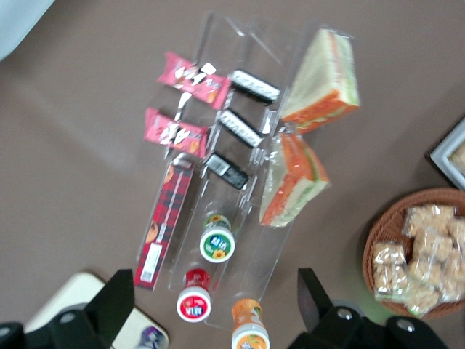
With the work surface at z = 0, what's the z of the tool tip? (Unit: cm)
43.7 cm.

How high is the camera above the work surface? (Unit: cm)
58.1 cm.

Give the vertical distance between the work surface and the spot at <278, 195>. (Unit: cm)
21.3 cm.

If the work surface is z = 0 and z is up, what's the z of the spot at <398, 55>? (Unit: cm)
0.0 cm.

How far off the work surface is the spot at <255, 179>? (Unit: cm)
1.8 cm.

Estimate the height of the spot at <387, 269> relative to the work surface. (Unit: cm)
6.3 cm.

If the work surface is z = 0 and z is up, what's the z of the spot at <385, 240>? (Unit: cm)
2.7 cm.

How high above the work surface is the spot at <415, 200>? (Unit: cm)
5.8 cm.

